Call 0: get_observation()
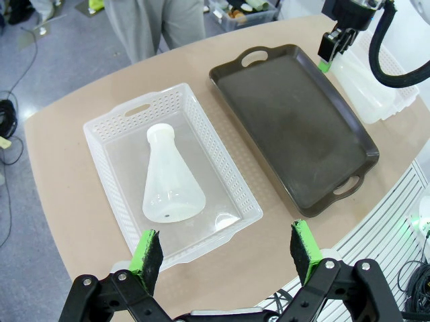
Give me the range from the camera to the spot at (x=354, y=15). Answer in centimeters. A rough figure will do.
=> It's about 31 centimetres away.
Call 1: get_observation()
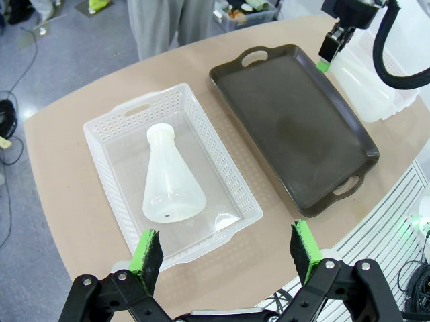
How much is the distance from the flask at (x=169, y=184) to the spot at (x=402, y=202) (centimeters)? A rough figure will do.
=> Just about 79 centimetres.
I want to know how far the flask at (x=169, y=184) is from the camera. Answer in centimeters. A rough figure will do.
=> It's roughly 36 centimetres from the lens.
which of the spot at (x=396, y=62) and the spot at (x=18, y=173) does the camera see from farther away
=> That would be the spot at (x=18, y=173).
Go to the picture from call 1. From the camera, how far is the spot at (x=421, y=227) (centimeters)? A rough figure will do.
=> Estimated at 61 centimetres.
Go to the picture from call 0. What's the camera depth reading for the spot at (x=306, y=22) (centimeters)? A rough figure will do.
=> It's roughly 68 centimetres from the lens.
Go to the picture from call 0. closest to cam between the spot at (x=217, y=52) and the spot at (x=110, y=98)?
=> The spot at (x=110, y=98) sits closer.
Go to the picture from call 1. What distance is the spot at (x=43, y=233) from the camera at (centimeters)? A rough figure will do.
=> 115 centimetres from the camera.
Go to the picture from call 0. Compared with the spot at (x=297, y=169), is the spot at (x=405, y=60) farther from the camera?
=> yes
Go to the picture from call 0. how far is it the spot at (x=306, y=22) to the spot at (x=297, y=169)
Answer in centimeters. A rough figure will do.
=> The distance is about 53 centimetres.
